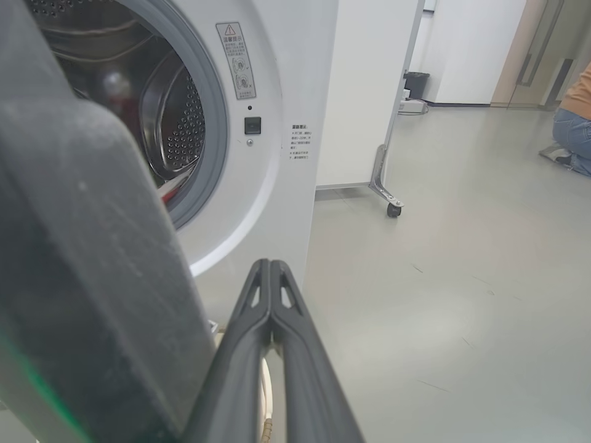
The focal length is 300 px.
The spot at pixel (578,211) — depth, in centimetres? ~138 centimeters.
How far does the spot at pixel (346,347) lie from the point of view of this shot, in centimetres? ~66 centimeters.
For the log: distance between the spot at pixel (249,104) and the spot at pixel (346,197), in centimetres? ~95 centimeters.
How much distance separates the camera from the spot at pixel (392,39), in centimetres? ~98 centimeters.
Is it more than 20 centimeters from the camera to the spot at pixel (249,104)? Yes.
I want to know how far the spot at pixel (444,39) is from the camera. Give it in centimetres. ~266 centimeters.
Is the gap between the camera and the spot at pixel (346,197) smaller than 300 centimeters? Yes.
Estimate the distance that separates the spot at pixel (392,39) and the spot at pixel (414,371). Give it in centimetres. ~94 centimeters.
